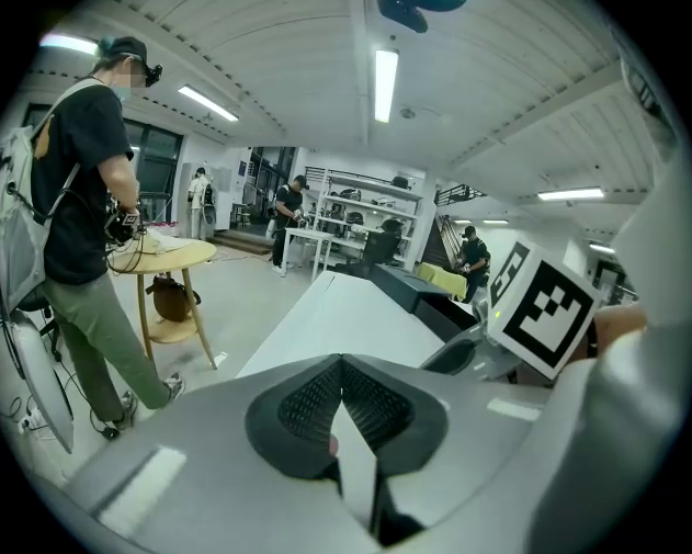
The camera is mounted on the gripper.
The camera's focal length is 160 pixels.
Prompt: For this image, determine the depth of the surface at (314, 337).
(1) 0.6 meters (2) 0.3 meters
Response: 2

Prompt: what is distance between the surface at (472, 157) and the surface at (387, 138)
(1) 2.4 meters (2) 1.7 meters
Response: 2

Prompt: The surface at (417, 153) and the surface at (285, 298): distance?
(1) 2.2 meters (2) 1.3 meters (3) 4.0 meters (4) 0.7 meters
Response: 3

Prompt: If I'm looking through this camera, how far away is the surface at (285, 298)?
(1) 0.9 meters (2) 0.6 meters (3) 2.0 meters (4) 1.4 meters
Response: 3

